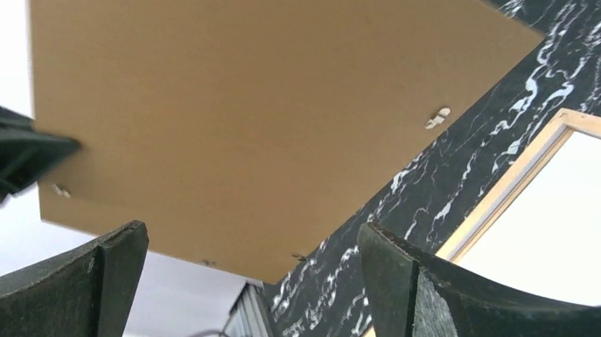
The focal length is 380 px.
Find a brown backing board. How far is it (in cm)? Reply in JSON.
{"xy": [245, 88], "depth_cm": 27.4}
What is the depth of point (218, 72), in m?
0.265
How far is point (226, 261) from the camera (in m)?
0.484
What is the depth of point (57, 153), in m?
0.338
